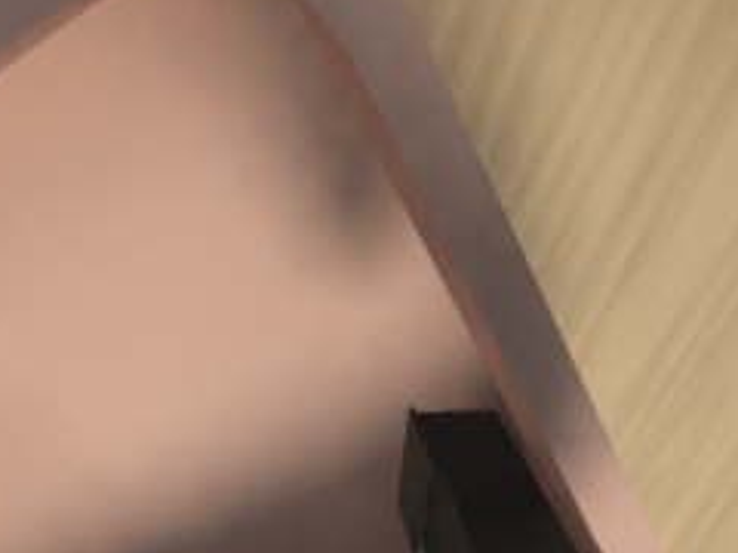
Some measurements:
please estimate depth for point x=149, y=477
Answer in a sentence. -> It's 17.2 cm away.
Find the depth of the bin at x=96, y=428. Tell me briefly. -> About 16.5 cm from the camera.
From the camera, how far is point x=641, y=327? Tell me briefly. -> 18.0 cm.
If I'm looking through this camera, how far away is point x=296, y=385? Answer in a sentence. -> It's roughly 16.9 cm from the lens.
i need the depth for point x=4, y=262
Tell me briefly. -> 14.7 cm.
Taking depth into account, what's the distance between point x=149, y=477 and the bin at x=96, y=428? Tell me briefly. -> Estimated: 1.8 cm.
Determine the distance from point x=518, y=158 to point x=296, y=385. Tell me briefly. -> Straight line: 6.3 cm.
